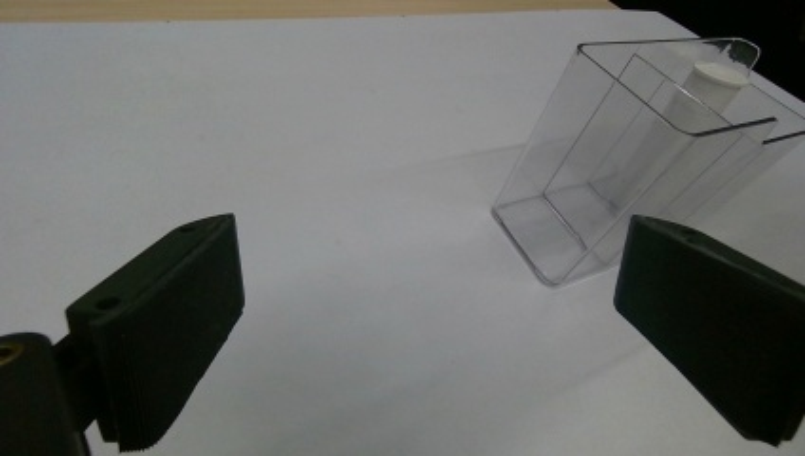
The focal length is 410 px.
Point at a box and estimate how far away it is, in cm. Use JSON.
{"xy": [572, 190], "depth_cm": 19.3}
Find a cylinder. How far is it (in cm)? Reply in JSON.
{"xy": [709, 80], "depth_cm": 22.2}
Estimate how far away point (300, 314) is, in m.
0.179
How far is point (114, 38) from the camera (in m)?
0.274
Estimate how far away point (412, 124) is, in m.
0.280
